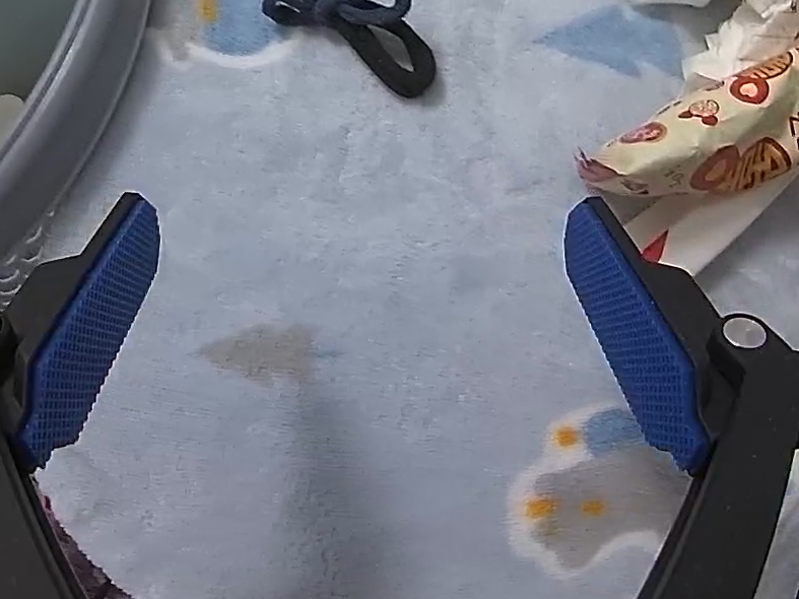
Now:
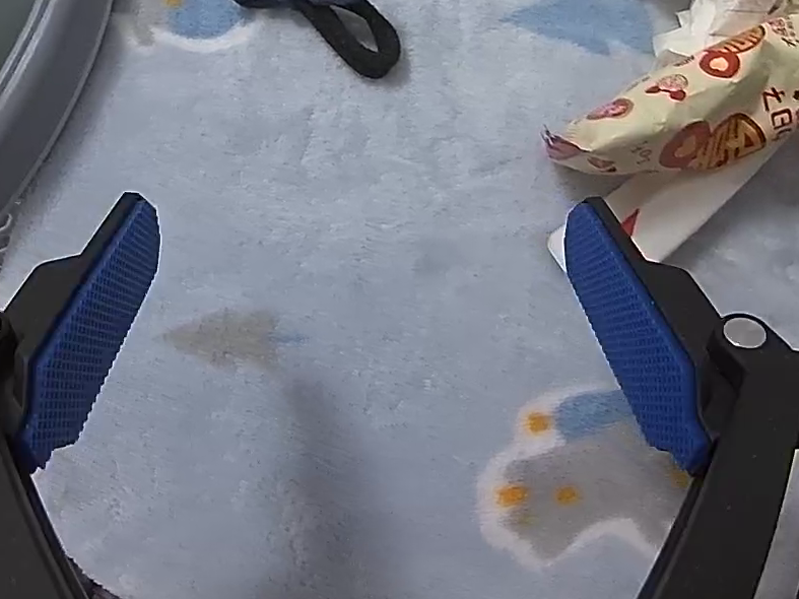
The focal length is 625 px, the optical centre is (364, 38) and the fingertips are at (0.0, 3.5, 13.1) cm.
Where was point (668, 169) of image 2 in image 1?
[697, 191]
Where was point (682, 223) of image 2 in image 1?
[709, 244]
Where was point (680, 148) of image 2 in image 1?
[710, 172]
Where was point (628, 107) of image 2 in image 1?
[662, 131]
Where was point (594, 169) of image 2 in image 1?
[627, 191]
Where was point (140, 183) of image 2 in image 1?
[175, 196]
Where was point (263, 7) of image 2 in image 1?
[299, 25]
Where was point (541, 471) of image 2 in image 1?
[570, 484]
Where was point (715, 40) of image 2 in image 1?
[743, 65]
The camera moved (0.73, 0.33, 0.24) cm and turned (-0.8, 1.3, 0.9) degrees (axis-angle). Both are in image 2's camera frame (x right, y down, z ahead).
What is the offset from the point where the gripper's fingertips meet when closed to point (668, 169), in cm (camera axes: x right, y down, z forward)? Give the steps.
Match in image 1: (697, 191)
Lens distortion: too large to triangulate
Estimated depth ≈ 14.8 cm
Right of the camera ≈ 8.0 cm
Down from the camera ≈ 3.4 cm
Offset = (right, down, depth) - fingertips = (8.0, 3.4, 14.8) - (0.0, 3.5, 13.1) = (8.0, -0.1, 1.7) cm
Between the fingers? no
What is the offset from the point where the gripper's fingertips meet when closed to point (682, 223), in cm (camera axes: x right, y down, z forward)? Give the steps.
Match in image 1: (709, 244)
Lens distortion: too large to triangulate
Estimated depth ≈ 15.1 cm
Right of the camera ≈ 8.8 cm
Down from the camera ≈ 5.1 cm
Offset = (right, down, depth) - fingertips = (8.8, 5.1, 15.1) - (0.0, 3.5, 13.1) = (8.8, 1.6, 2.0) cm
Between the fingers? no
